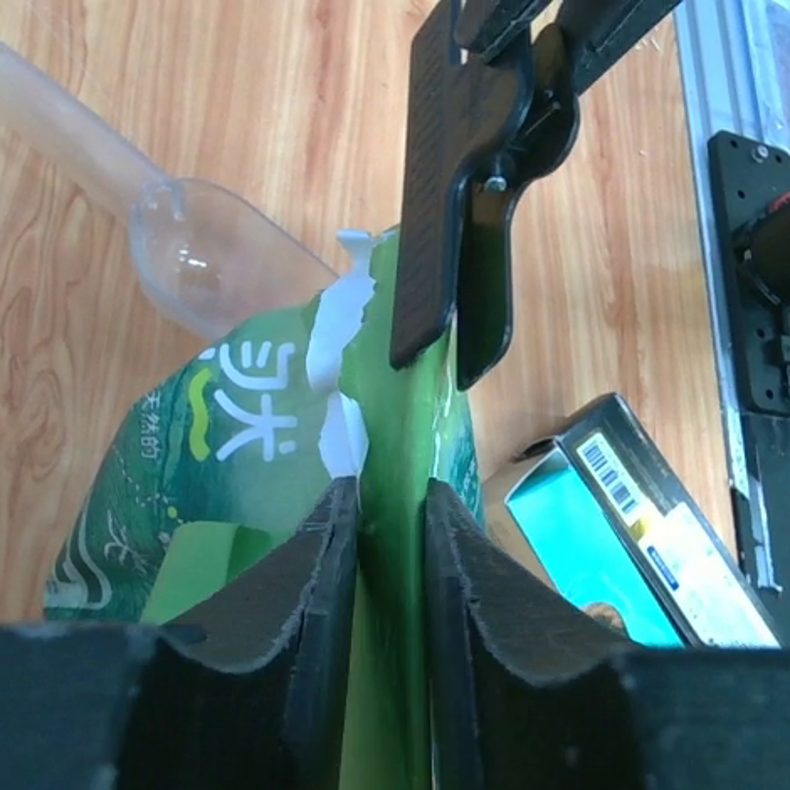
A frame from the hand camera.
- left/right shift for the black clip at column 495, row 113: Right: 2.0 cm
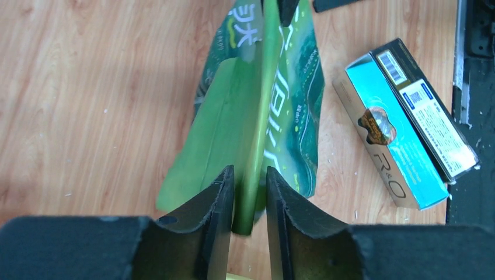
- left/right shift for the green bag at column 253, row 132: Right: 0.2 cm
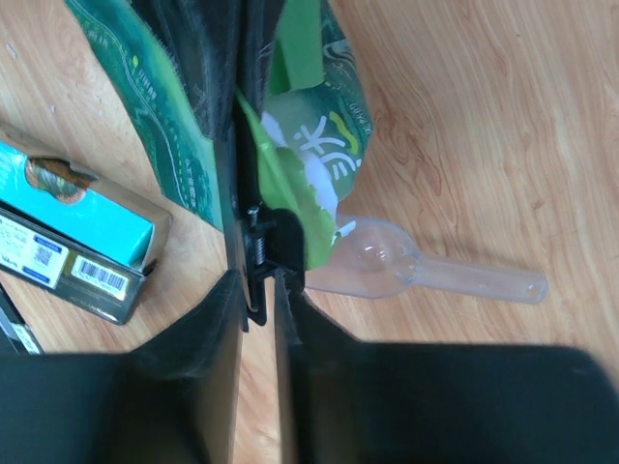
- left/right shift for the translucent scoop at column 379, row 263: Right: 9.6 cm
